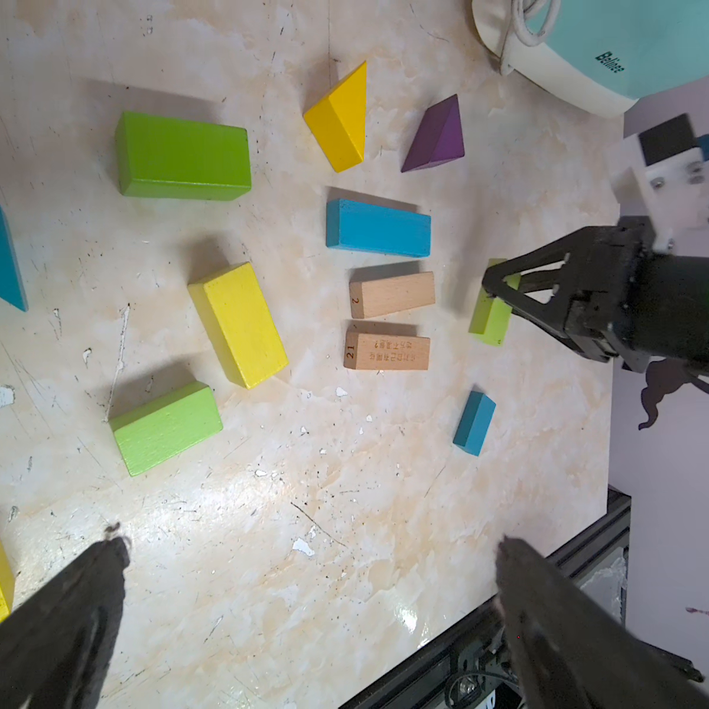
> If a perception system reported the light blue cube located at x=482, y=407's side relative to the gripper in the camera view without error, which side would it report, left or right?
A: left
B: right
B: right
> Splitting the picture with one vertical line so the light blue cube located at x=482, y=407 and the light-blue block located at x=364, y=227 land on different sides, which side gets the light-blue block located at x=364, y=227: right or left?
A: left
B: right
A: left
